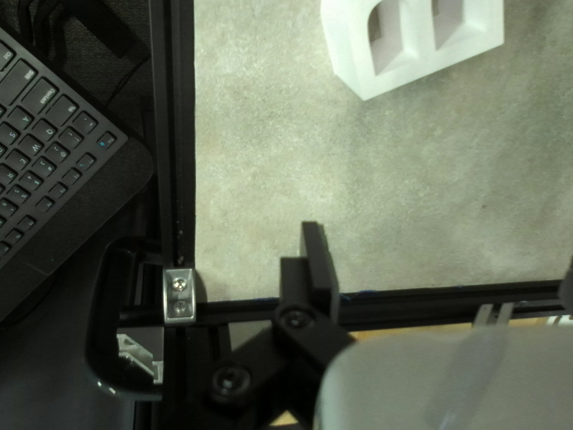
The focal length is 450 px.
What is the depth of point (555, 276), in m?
0.344
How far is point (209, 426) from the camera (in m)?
0.089
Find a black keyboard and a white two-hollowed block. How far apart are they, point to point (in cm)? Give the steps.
Black keyboard: pixel (9, 143), depth ≈ 37.7 cm
White two-hollowed block: pixel (396, 43), depth ≈ 19.7 cm
Difference in the image plane ≈ 27.2 cm
Depth difference = 37.7 - 19.7 = 18.0 cm
Straight-line distance = √(difference in the image plane² + depth difference²) = √(27.2² + 18.0²) = 32.6 cm
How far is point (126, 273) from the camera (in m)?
0.386
